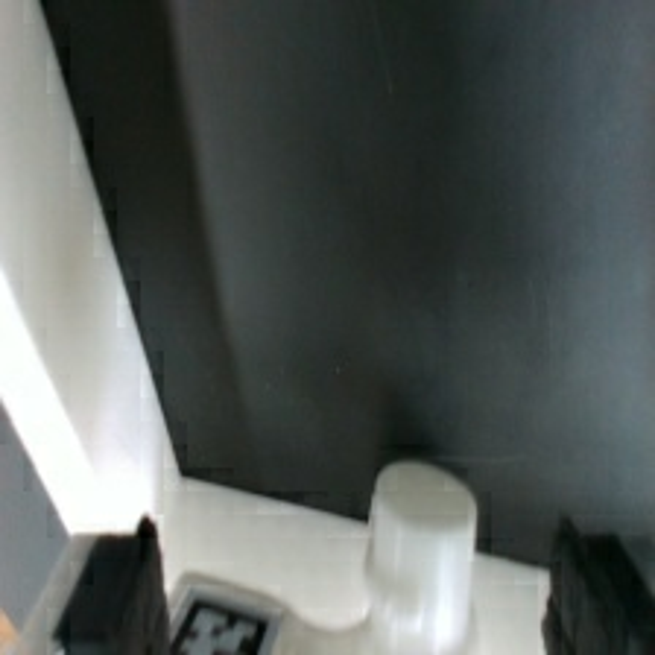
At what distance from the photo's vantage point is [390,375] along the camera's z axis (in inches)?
5.24

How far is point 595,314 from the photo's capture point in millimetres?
110

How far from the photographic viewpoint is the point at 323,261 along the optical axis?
0.121 m

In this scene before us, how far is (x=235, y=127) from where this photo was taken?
0.359ft

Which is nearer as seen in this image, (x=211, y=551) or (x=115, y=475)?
(x=115, y=475)

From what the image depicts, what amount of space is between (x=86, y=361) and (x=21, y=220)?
3.0 centimetres

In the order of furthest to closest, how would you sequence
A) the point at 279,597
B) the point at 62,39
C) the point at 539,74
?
the point at 279,597 > the point at 62,39 > the point at 539,74

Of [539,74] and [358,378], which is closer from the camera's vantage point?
[539,74]

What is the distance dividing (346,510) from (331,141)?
87mm

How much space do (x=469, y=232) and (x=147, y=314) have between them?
0.098m

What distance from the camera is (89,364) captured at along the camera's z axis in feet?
0.425

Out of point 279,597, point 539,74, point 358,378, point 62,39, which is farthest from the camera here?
point 279,597

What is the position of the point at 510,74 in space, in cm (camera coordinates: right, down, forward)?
(3.5, -2.7, 9.0)

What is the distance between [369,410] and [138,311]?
7.5 centimetres

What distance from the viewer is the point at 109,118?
0.117 meters

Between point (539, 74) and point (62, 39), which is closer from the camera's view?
point (539, 74)

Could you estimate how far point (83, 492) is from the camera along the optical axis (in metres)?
0.137

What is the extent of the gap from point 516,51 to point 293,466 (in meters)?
0.106

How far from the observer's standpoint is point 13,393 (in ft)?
0.394

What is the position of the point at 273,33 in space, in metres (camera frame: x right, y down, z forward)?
(-0.012, -0.034, 0.098)

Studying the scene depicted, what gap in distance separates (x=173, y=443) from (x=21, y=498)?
0.354ft

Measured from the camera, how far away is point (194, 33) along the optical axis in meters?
0.102

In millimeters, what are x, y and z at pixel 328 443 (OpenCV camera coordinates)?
(-1, 22, 153)
